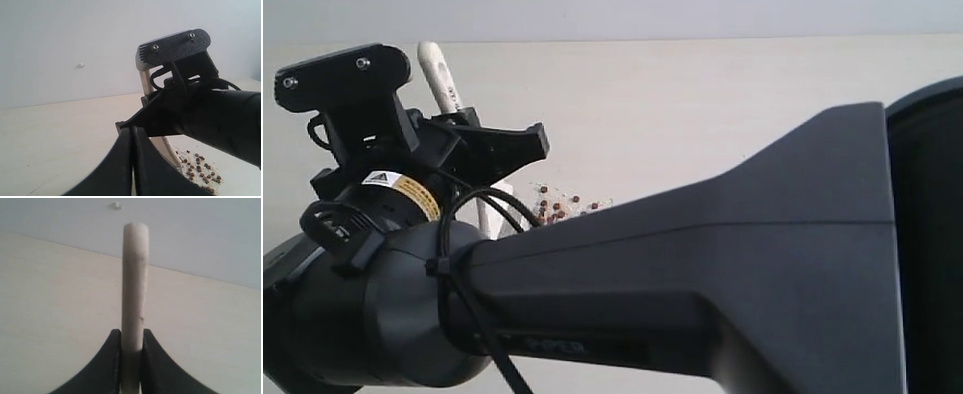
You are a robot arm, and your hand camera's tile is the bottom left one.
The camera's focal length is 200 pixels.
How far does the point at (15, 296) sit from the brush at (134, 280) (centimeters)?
33 centimeters.
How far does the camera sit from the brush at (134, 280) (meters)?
0.08 meters.
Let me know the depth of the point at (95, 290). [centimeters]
41 centimeters.
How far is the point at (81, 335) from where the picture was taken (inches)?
12 inches.
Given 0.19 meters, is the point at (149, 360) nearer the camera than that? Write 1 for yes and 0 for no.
1
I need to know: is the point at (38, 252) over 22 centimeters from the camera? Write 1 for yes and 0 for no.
1
